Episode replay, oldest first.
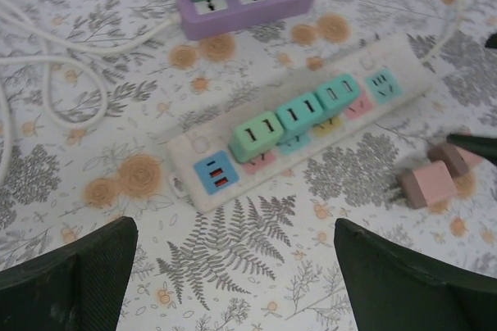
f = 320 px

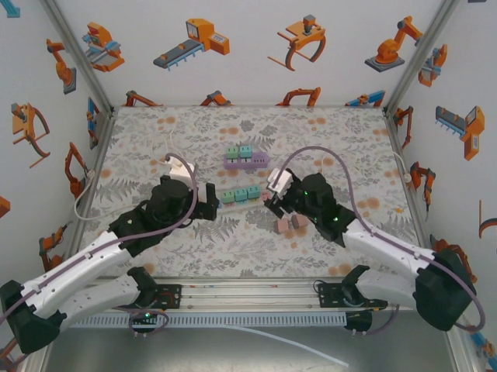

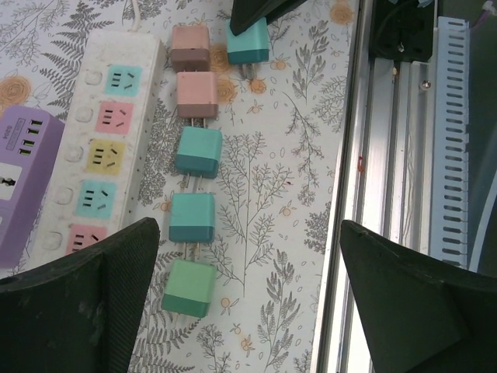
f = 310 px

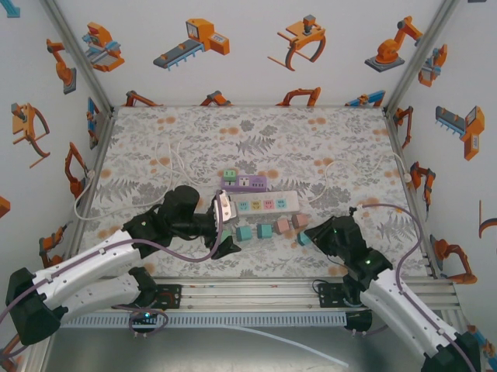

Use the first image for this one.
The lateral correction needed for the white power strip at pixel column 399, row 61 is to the right.
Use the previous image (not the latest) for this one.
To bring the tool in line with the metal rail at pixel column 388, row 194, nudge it right.
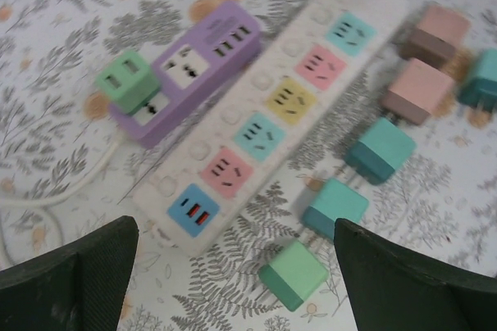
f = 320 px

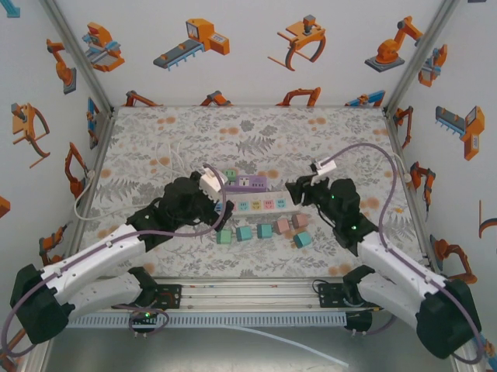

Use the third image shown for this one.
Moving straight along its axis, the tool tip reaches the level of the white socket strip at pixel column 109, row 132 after 5.9 inches.
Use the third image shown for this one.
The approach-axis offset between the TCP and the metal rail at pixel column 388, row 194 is 4.7 inches.
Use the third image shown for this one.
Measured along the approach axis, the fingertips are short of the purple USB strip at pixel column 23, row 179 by 4.2 inches.
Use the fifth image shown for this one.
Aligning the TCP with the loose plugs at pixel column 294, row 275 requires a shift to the right.
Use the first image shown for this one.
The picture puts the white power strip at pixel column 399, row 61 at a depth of 14.1 inches.
